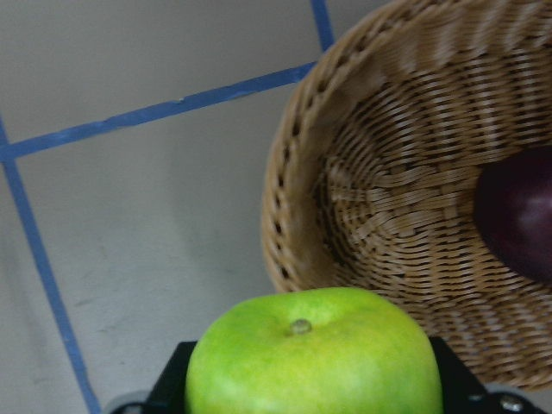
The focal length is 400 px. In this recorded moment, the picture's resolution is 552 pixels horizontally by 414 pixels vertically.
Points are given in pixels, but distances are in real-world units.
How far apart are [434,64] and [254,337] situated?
0.22m

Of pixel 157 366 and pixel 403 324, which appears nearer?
pixel 403 324

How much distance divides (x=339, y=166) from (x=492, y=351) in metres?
0.16

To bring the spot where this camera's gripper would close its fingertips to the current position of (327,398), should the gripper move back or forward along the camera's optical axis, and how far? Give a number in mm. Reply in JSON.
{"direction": "back", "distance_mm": 43}

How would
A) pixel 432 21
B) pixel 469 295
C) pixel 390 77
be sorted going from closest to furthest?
1. pixel 432 21
2. pixel 390 77
3. pixel 469 295

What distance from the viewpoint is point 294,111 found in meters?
0.21

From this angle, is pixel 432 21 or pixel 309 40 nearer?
pixel 432 21

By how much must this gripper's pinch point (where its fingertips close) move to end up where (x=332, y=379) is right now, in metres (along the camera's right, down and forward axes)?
(0.005, -0.005, -0.039)

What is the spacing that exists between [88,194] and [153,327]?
0.11 m

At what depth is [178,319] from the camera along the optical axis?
0.30 metres

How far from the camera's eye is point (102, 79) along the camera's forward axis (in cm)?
27.2

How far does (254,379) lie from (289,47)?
0.22 m

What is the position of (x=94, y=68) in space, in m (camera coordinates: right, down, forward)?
(-0.124, -0.094, 0.270)

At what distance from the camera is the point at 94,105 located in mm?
274

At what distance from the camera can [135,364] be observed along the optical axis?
30.2 centimetres

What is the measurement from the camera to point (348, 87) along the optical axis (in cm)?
24.0

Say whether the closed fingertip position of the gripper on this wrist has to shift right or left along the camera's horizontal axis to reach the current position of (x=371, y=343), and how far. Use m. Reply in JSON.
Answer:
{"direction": "right", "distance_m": 0.019}

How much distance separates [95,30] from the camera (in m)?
0.27

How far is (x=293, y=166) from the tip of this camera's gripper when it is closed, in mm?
98

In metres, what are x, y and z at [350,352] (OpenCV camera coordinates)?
(0.023, 0.047, 0.129)

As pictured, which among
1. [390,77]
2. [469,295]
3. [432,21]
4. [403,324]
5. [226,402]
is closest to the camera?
[226,402]

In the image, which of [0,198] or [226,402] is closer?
[226,402]

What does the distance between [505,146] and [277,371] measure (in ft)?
0.80

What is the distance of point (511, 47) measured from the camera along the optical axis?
266 mm

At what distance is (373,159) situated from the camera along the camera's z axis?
280mm

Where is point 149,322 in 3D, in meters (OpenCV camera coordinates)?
(-0.095, 0.085, 0.297)

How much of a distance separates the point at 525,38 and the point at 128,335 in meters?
0.35
